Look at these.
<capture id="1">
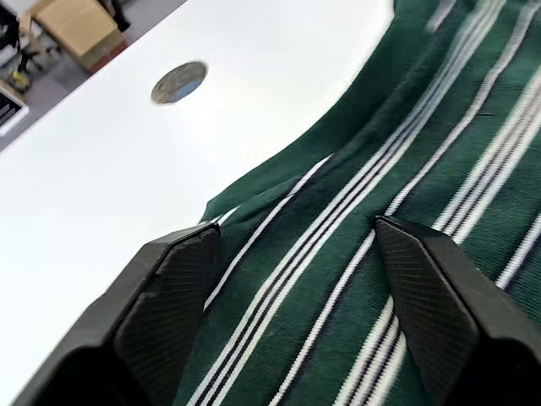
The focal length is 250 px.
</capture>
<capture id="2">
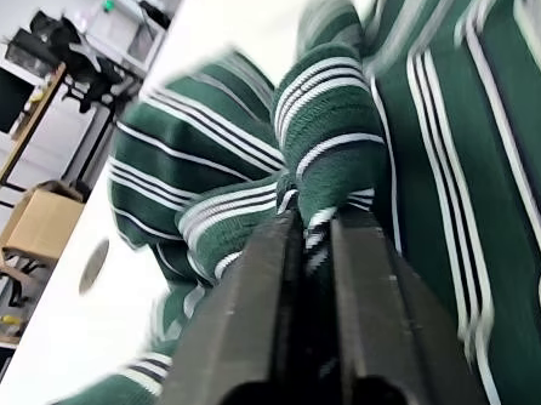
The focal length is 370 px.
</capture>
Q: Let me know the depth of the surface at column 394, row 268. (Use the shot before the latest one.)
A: 81 mm
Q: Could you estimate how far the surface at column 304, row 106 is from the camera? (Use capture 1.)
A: 153 mm
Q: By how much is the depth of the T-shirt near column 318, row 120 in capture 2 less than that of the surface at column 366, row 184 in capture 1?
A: 24 mm
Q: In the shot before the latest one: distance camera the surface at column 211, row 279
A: 99 mm
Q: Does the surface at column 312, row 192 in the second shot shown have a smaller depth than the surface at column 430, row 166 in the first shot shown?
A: yes
